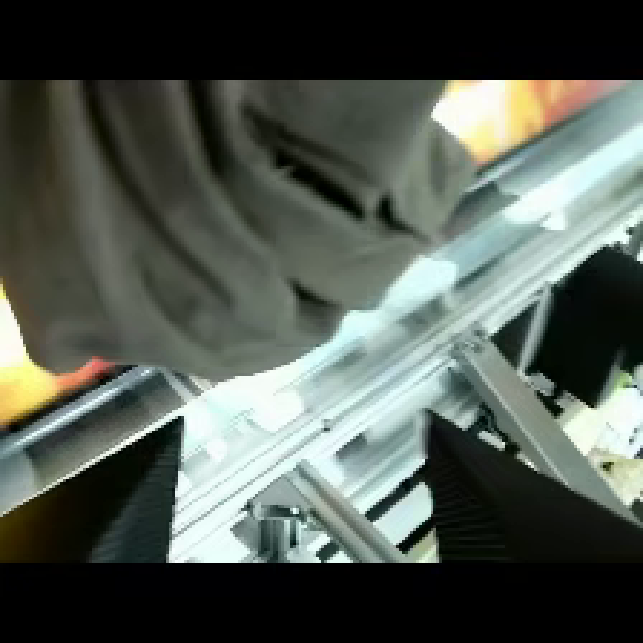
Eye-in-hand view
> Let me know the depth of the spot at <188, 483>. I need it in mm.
407 millimetres or so.
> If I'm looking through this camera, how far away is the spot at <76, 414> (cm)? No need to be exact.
Roughly 33 centimetres.
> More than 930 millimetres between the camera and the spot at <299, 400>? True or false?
False
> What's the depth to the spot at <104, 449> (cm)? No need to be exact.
Around 34 centimetres.
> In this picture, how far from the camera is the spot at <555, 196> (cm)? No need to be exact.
56 centimetres from the camera.
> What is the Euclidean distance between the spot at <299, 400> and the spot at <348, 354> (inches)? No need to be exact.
Close to 2 inches.
